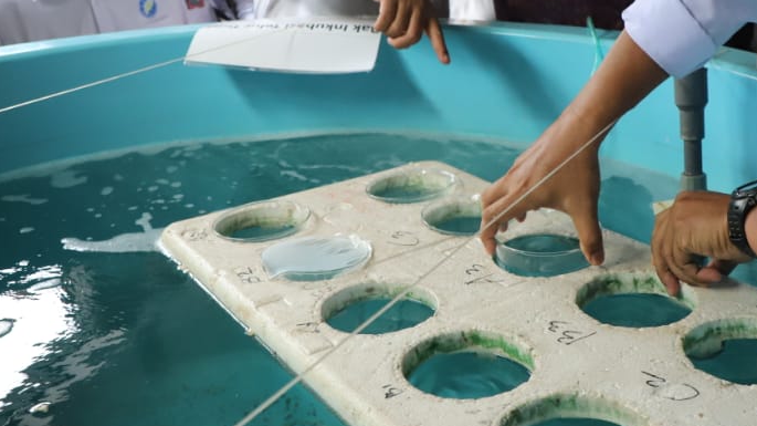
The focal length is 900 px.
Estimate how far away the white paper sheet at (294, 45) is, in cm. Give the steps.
Edges: (187, 48), (379, 47)
Real size ≈ 28.7 cm
Apparent size = √((379 − 187)² + (48 − 47)²) = 192 px
Depth = focal length × real size / apparent size = 900 × 28.7 / 192 = 134.5 cm
